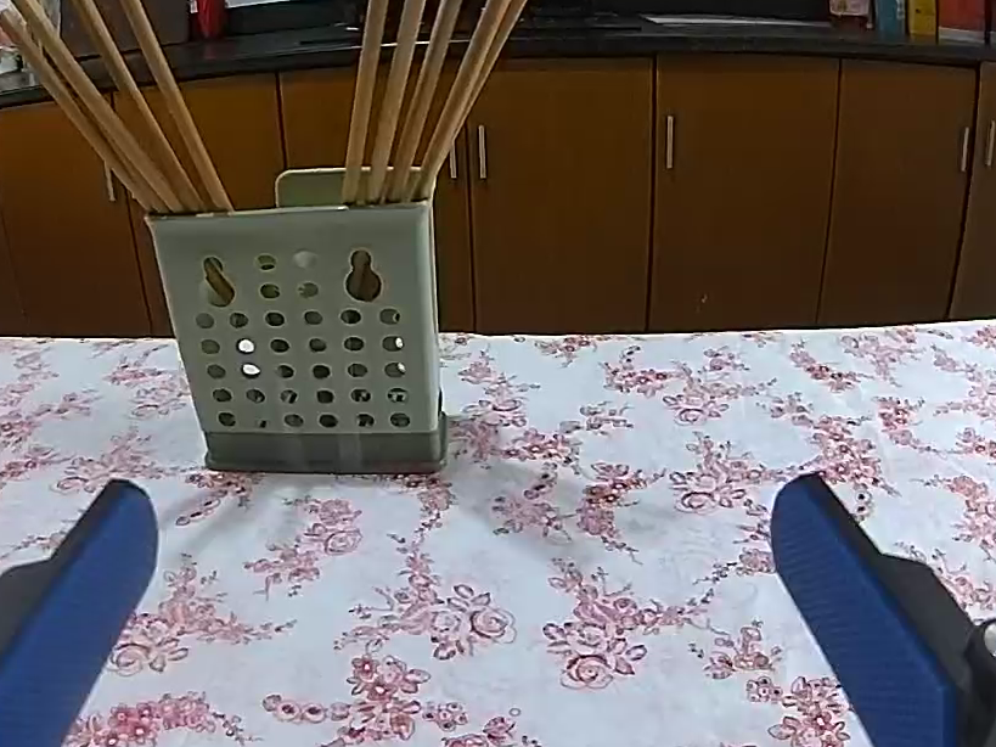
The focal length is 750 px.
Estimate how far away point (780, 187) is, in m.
1.484
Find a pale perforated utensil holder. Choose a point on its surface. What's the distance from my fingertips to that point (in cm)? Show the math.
Where the fingertips would meet: pixel (472, 487), depth ≈ 12.9 cm
Pale perforated utensil holder: pixel (318, 368), depth ≈ 35.2 cm
Ahead = object depth − fingertip depth = 35.2 − 12.9 = 22.3 cm
Right of the fingertips ≈ -7.2 cm
Down from the fingertips ≈ 0.5 cm
Distance = √(ahead² + right² + down²) = √(22.3² + (-7.2)² + 0.5²) = 23.4 cm
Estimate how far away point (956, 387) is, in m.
0.412
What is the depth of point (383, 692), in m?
0.242
